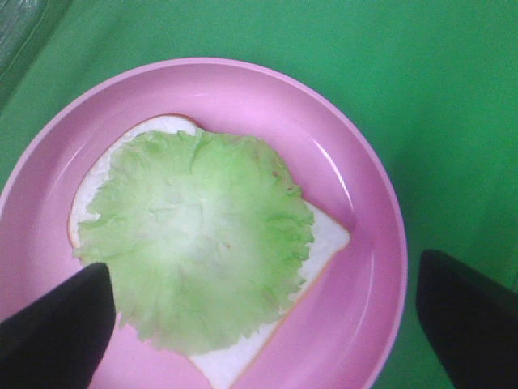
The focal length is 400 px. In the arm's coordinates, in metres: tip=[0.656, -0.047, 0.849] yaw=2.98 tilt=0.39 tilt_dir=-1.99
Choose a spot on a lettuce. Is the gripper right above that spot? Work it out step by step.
Lettuce: at (197, 243)
Where the gripper would land: (236, 241)
Gap right in the image ≈ -0.020 m
Gap up in the image ≈ -0.001 m
Image right, in the arm's axes = (cos(yaw), sin(yaw)) = (cos(2.98), sin(2.98)) = (-0.987, 0.161)
Image up, in the arm's axes = (-sin(yaw), cos(yaw)) = (-0.161, -0.987)
Move = gap right × image right + gap up × image up = -0.020 × (-0.987, 0.161) + (-0.001) × (-0.161, -0.987) = (0.020, -0.002) m
Goal = tip + move = (0.656, -0.047) + (0.020, -0.002) = (0.676, -0.049) m
Distance to move = √(0.020² + (-0.002)²) = 0.02010 m
Lined up (within 0.02 m)? 0.02010 ≥ 0.02, so no
